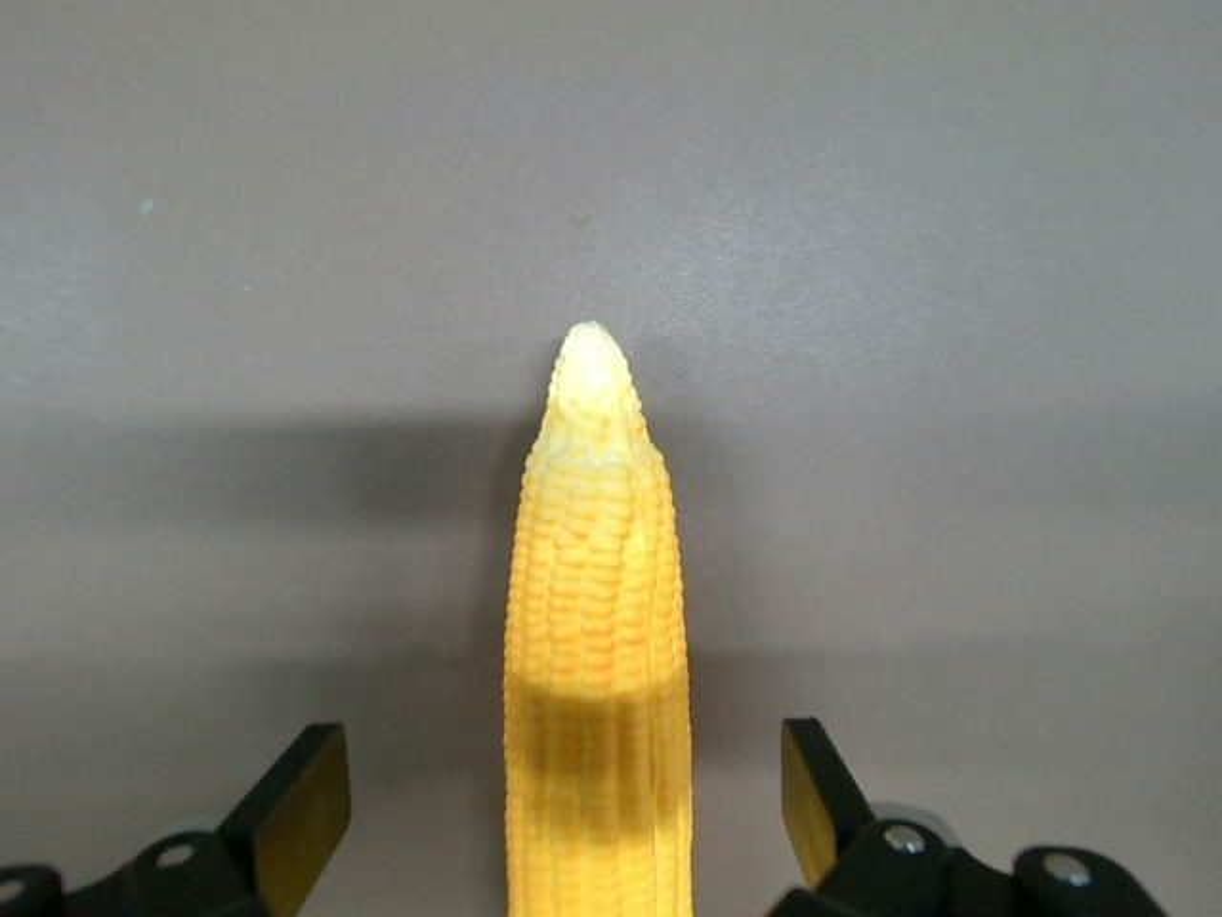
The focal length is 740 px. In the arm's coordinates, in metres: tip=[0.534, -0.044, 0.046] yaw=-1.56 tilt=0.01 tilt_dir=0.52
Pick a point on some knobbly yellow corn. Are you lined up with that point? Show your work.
Knobbly yellow corn: at (596, 640)
Where the gripper would land: (567, 725)
Gap right in the picture ≈ 0.007 m
Gap up in the picture ≈ 0.020 m
Picture right, in the arm's axes = (cos(yaw), sin(yaw)) = (cos(-1.56), sin(-1.56)) = (0.011, -1.000)
Picture up, in the arm's axes = (-sin(yaw), cos(yaw)) = (1.000, 0.011)
Move = gap right × picture right + gap up × picture up = 0.007 × (0.011, -1.000) + 0.020 × (1.000, 0.011) = (0.020, -0.007) m
Goal = tip + move = (0.534, -0.044) + (0.020, -0.007) = (0.554, -0.051) m
Distance to move = √(0.020² + (-0.007)²) = 0.021 m
Lined up (within 0.02 m)? 0.021 ≥ 0.02, so no
